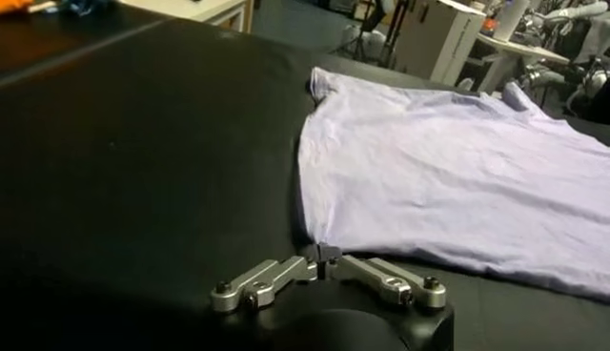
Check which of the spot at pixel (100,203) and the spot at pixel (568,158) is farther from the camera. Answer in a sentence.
Given the spot at pixel (100,203) and the spot at pixel (568,158), the farther one from the lens is the spot at pixel (568,158).
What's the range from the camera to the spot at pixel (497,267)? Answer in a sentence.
The distance from the camera to the spot at pixel (497,267) comes out to 24.0 centimetres.
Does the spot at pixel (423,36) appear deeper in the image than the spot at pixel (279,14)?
Nope
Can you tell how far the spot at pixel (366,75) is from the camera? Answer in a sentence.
The range from the camera to the spot at pixel (366,75) is 58.4 centimetres.
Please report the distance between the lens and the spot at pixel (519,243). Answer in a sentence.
The range from the camera to the spot at pixel (519,243) is 27.3 centimetres.
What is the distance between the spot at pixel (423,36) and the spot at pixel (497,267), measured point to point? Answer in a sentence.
The real-world distance between the spot at pixel (423,36) and the spot at pixel (497,267) is approximately 146.4 centimetres.
